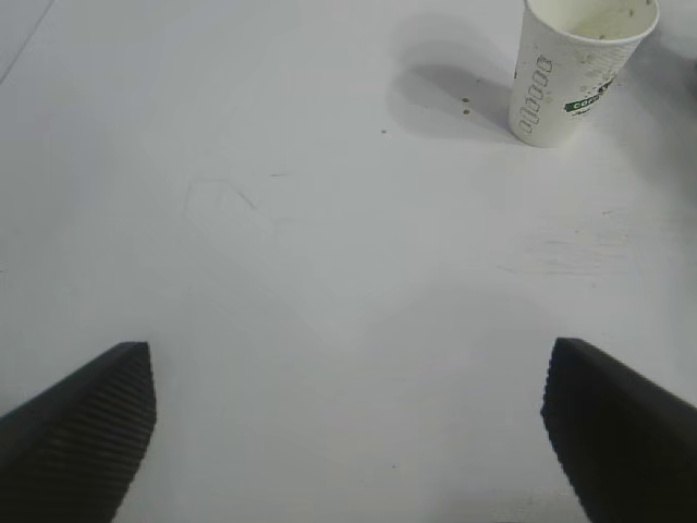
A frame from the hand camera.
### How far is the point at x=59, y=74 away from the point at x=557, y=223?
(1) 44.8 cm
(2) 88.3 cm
1

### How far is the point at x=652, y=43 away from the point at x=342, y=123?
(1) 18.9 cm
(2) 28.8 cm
2

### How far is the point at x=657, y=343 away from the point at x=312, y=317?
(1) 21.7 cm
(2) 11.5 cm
1

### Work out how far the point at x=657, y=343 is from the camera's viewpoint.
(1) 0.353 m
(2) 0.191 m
1

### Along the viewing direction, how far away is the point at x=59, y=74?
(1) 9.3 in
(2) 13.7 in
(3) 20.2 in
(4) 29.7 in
3

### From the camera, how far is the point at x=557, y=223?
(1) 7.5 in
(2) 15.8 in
2

